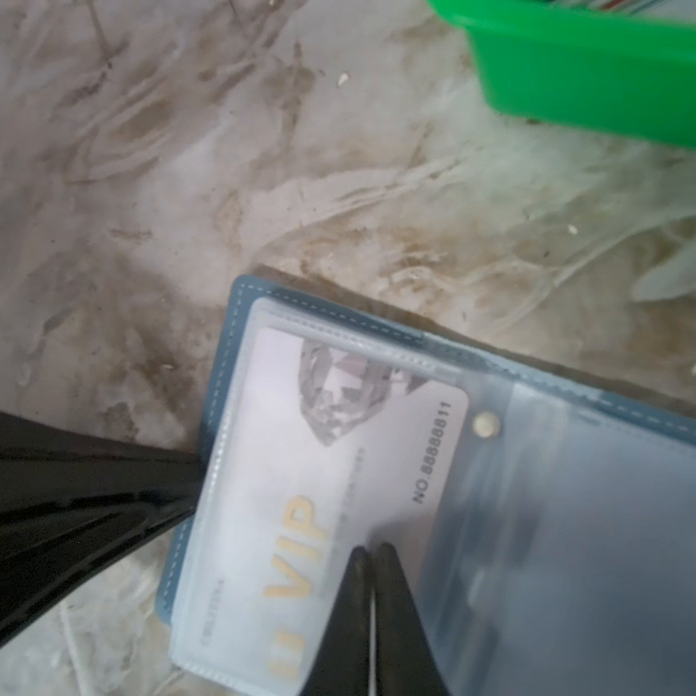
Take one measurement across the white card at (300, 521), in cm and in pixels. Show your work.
Real span ≈ 5.5 cm
Edge pixels: (214, 495), (422, 558)
Apparent span = sqrt((422 - 214)^2 + (558 - 495)^2) = 217 px
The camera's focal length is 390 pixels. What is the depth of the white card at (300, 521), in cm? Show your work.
Distance = focal length * real span / apparent span = 390 * 5.5 / 217 = 9.9 cm
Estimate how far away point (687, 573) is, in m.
0.09
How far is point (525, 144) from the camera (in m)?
0.10
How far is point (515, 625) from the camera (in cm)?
9.2
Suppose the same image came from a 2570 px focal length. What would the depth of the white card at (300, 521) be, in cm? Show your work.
Distance = focal length * real span / apparent span = 2570 * 5.5 / 217 = 65.1 cm
